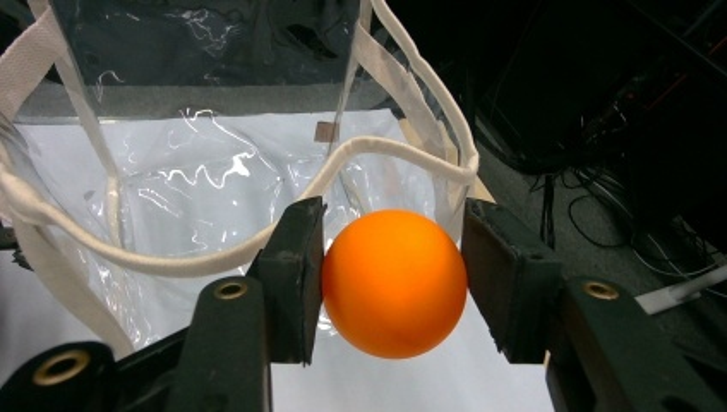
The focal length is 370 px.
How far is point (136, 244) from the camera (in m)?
0.325
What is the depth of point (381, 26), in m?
0.297
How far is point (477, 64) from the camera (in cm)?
138.3
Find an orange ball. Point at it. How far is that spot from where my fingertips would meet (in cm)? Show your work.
Where the fingertips would meet: pixel (392, 227), depth ≈ 11.2 cm
Orange ball: pixel (395, 275), depth ≈ 8.5 cm
Forward = object depth − fingertip depth = 8.5 − 11.2 = -2.7 cm
Right of the fingertips ≈ -0.1 cm
Down from the fingertips ≈ 0.9 cm
Straight-line distance = √(forward² + right² + down²) = √((-2.7)² + (-0.1)² + 0.9²) = 2.8 cm
